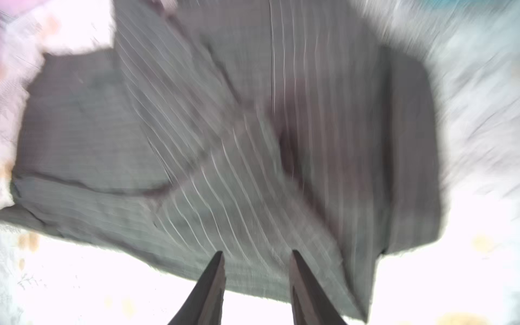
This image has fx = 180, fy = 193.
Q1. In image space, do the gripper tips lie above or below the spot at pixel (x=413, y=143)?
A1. below

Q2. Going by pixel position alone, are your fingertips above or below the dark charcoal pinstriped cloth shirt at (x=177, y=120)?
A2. below

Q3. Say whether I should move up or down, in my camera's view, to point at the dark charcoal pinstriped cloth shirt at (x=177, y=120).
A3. up

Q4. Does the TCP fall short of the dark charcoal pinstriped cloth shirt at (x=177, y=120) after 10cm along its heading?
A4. yes

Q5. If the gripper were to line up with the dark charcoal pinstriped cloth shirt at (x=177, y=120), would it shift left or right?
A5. left

